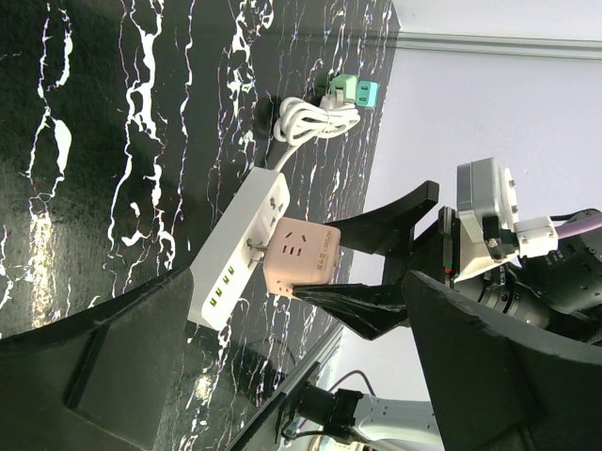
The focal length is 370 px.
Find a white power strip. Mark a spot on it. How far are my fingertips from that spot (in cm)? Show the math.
Where the fingertips would meet: at (297, 276), depth: about 14.9 cm
White power strip: at (240, 235), depth: about 32.3 cm
Forward = object depth - fingertip depth = 32.3 - 14.9 = 17.4 cm
Right of the fingertips: about -5.3 cm
Down from the fingertips: about -1.4 cm
Straight-line distance = sqrt(forward^2 + right^2 + down^2) = sqrt(17.4^2 + (-5.3)^2 + (-1.4)^2) = 18.2 cm
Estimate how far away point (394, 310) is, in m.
0.27
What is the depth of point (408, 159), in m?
0.89
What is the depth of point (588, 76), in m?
0.74
